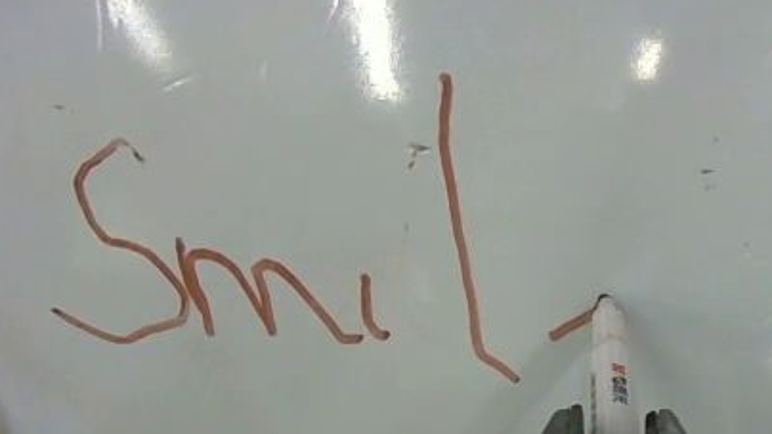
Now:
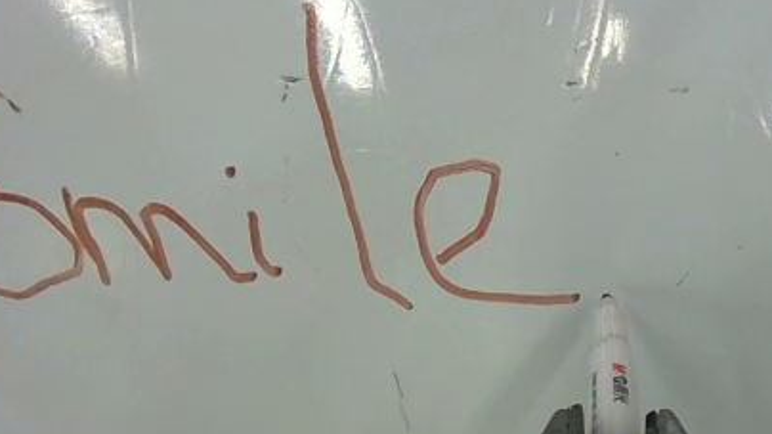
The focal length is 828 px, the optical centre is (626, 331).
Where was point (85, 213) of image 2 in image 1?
[196, 264]
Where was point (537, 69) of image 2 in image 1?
[673, 155]
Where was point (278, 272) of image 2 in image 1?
[385, 336]
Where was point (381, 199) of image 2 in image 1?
[498, 272]
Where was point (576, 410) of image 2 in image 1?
on the gripper
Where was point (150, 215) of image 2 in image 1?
[261, 270]
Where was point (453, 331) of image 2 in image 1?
hidden
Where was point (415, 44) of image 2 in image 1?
[550, 122]
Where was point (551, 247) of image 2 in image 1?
[667, 332]
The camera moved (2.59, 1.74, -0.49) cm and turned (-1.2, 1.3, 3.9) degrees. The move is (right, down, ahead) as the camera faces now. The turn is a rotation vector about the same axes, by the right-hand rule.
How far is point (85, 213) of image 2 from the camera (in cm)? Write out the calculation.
Match in image 1: (196, 264)
Lens distortion: small
Without the rotation = (196, 264) rotated by (1.2, -1.3, -3.9) degrees = (167, 276)
Shift in x = 167 - 85 = 82 px
Pixels from centre = 167 - 626 = -459 px
Depth = (focal length · move right - pixels from centre · move ahead) / shift = (828 · 2.59 - (-459) · (-0.49)) / 82 = (2144.52 - 224.91) / 82 = 1919.61 / 82 = 23.4 cm
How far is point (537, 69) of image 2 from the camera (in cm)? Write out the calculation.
Match in image 1: (673, 155)
Lens distortion: small
Without the rotation = (673, 155) rotated by (1.2, -1.3, -3.9) degrees = (642, 135)
Shift in x = 642 - 537 = 105 px
Pixels from centre = 642 - 626 = 16 px
Depth = (focal length · move right - pixels from centre · move ahead) / shift = (828 · 2.59 - 16 · (-0.49)) / 105 = (2144.52 - (-7.84)) / 105 = 2152.36 / 105 = 20.5 cm
